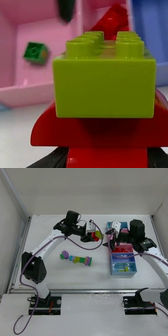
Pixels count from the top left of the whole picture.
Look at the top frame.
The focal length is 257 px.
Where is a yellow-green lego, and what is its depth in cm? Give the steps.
Pixel: (104, 79)
Edge pixels: (53, 74), (155, 74)
Size in pixels = 155 - 53 = 102 px
Actual size: about 3.1 cm
Distance from the camera = focal length * actual size / size in pixels = 257 * 3.1 / 102 = 7.8 cm
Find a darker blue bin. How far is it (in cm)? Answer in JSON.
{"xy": [157, 16], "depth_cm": 43.0}
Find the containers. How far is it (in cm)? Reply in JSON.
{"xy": [7, 23], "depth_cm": 44.5}
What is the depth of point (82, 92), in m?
0.079
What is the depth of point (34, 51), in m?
0.432
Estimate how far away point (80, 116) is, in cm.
8.2
